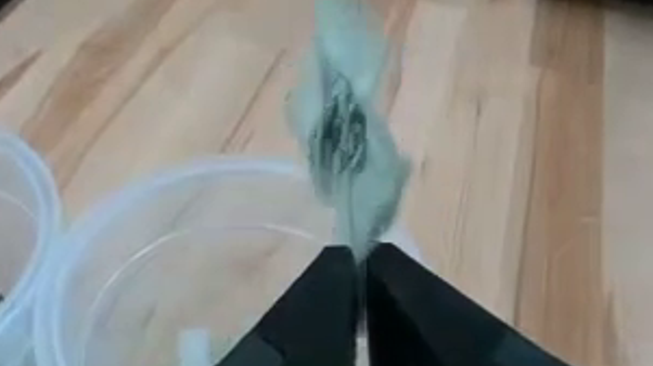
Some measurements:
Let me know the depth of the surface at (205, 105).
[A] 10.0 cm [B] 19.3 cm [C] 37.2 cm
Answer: [C] 37.2 cm
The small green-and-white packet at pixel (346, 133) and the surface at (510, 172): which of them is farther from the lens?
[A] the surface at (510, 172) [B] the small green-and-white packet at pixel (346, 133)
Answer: [A] the surface at (510, 172)
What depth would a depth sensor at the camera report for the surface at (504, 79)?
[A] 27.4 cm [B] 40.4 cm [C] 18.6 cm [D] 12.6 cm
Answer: [B] 40.4 cm
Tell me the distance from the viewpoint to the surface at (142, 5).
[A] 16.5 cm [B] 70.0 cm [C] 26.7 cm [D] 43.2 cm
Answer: [D] 43.2 cm
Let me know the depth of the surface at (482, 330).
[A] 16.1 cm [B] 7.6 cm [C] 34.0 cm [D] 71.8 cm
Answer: [B] 7.6 cm
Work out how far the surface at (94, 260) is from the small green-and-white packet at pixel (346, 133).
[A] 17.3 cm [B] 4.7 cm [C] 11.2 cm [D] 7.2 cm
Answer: [C] 11.2 cm
